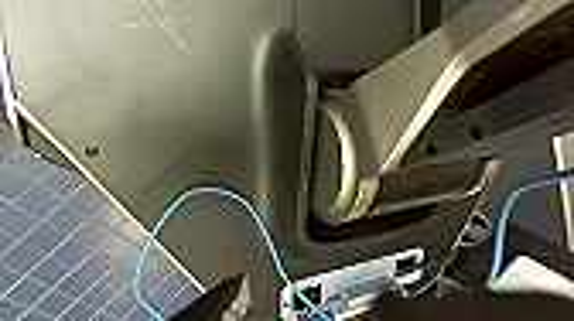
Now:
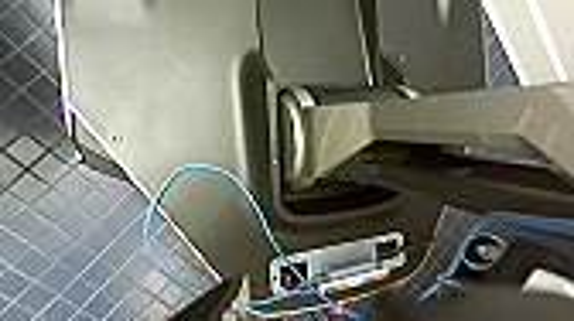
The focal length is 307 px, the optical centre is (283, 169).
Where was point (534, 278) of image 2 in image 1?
[517, 264]
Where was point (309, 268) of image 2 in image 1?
[323, 291]
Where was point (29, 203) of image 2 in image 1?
out of view
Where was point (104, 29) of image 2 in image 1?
out of view
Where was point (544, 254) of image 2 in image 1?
[530, 242]
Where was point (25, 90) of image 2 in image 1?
out of view
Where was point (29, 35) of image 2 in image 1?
out of view
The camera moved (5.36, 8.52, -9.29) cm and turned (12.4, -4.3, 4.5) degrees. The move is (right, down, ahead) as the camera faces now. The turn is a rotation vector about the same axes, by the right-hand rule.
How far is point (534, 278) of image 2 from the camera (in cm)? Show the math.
Same point in image 1: (517, 264)
Lens distortion: small
Without the rotation = (517, 264) rotated by (-12.4, 4.3, -4.5) degrees = (592, 329)
Disparity in x = 592 − 534 = 58 px
Pixels from centre = 592 − 283 = 309 px
Depth = (focal length × move right − pixels from centre × move ahead) / disparity = (307 × 5.36 − 309 × (-9.29)) / 58 = (1645.52 − (-2870.61)) / 58 = 4516.13 / 58 = 77.9 cm
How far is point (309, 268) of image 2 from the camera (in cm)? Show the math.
Same point in image 1: (323, 291)
Lens distortion: small
Without the rotation = (323, 291) rotated by (-12.4, 4.3, -4.5) degrees = (367, 374)
Disparity in y = 374 − 268 = 106 px
Pixels from centre = 374 − 169 = 205 px
Depth = (focal length × move down − pixels from centre × move ahead) / disparity = (307 × 8.52 − 205 × (-9.29)) / 106 = (2615.64 − (-1904.45)) / 106 = 4520.09 / 106 = 42.6 cm
